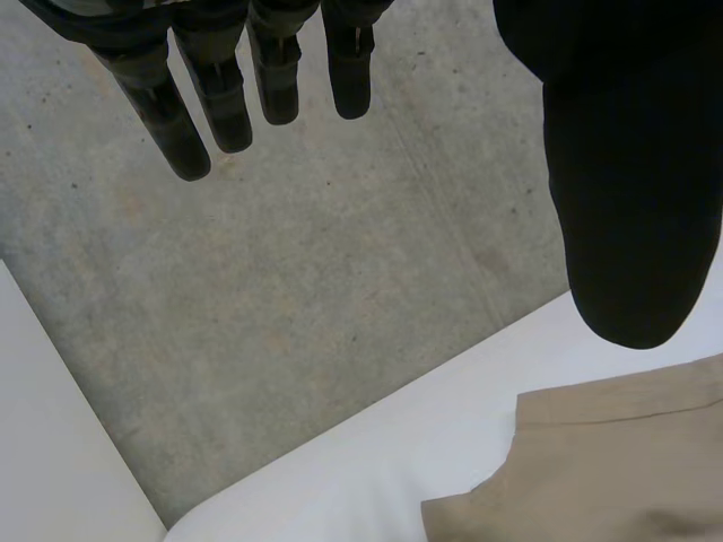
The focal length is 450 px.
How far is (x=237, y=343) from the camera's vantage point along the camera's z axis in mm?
630

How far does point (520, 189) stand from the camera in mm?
682

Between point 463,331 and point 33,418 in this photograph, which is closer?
point 33,418

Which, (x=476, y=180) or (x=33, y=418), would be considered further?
(x=476, y=180)

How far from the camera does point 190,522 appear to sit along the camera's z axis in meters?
0.595

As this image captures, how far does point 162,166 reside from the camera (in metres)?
0.610

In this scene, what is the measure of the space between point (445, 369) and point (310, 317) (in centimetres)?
21.1

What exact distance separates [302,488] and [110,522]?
0.735 ft

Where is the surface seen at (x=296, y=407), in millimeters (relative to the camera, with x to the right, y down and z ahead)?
(-96, 193, 644)

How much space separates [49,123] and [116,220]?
0.155 metres

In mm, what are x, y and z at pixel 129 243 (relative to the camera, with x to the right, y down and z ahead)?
(-321, -43, 607)

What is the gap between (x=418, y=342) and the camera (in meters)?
0.667

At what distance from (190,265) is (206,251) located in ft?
0.098

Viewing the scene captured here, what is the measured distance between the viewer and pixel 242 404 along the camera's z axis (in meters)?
0.634

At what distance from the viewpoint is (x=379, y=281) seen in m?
0.655

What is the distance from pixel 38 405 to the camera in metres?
0.503
